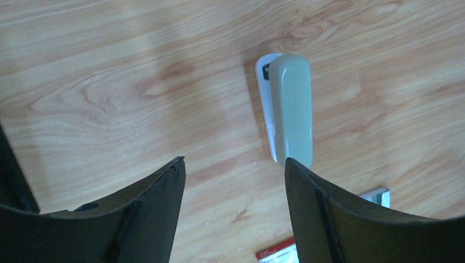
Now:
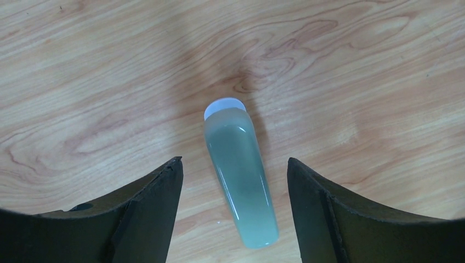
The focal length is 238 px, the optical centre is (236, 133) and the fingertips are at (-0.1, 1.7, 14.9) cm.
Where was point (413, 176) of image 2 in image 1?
[396, 126]
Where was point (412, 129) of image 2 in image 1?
[396, 89]
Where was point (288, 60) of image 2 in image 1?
[317, 28]
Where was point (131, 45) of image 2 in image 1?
[204, 4]
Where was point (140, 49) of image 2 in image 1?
[211, 8]
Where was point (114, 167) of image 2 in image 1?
[175, 110]
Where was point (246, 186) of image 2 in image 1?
[297, 117]
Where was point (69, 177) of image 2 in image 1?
[135, 118]
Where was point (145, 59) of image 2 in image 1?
[213, 17]
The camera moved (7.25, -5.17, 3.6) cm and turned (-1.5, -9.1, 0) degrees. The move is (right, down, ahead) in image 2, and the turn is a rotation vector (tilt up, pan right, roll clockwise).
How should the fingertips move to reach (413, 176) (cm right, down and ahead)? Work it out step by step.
Match in image 1: (396, 126)
Lens distortion: small
With the camera's turn undone = (396, 126) rotated by (1.5, 9.1, 0) degrees = (458, 118)
Shift in y = 118 - 176 = -58 px
Pixels from centre = 118 - 133 = -15 px
Depth = (focal length × move down - pixels from centre × move ahead) / shift = (238 × (-5.17) - (-15) × 3.6) / (-58) = (-1230.46 - (-54)) / (-58) = -1176.46 / (-58) = 20.3 cm
Right of the camera ≈ 15.3 cm
Down from the camera ≈ 3.7 cm
Offset = (right, down, depth) - fingertips = (15.3, 3.7, 20.3) - (-0.1, 1.7, 14.9) = (15.4, 2.0, 5.4) cm
Between the fingers? no
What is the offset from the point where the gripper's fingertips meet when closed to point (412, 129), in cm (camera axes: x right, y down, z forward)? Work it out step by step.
Match in image 1: (396, 89)
Lens distortion: small
With the camera's turn undone = (396, 89) rotated by (1.5, 9.1, 0) degrees = (459, 76)
Shift in y = 76 - 129 = -53 px
Pixels from centre = 76 - 133 = -57 px
Depth = (focal length × move down - pixels from centre × move ahead) / shift = (238 × (-5.17) - (-57) × 3.6) / (-53) = (-1230.46 - (-205.2)) / (-53) = -1025.26 / (-53) = 19.3 cm
Right of the camera = (x - centre x) × depth / focal length = (412 - 236) × 19.3 / 238 = 14.3 cm
Down from the camera = (y - centre y) × depth / focal length = (129 - 133) × 19.3 / 238 = -0.3 cm
Offset = (right, down, depth) - fingertips = (14.3, -0.3, 19.3) - (-0.1, 1.7, 14.9) = (14.4, -2.0, 4.4) cm
Between the fingers? no
